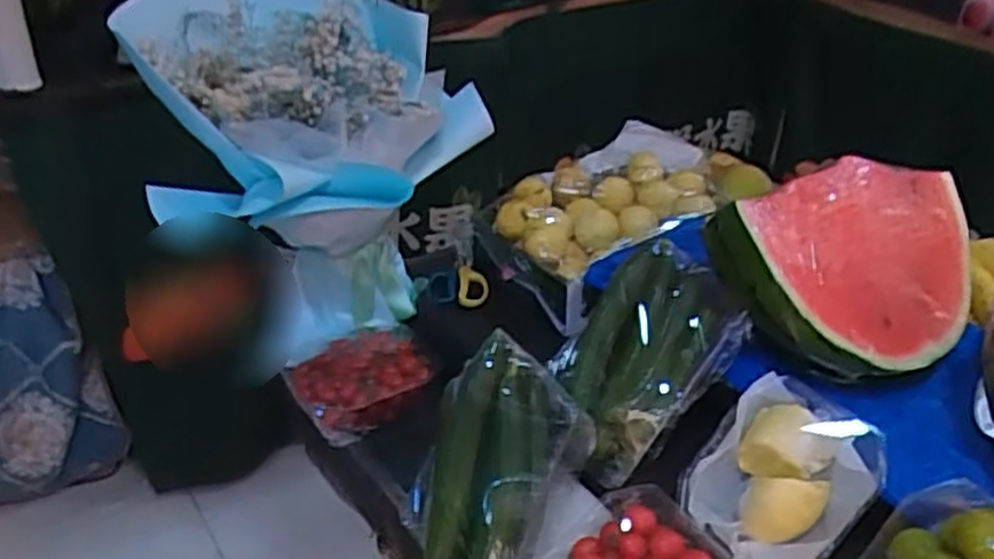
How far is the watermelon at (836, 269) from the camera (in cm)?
72.3
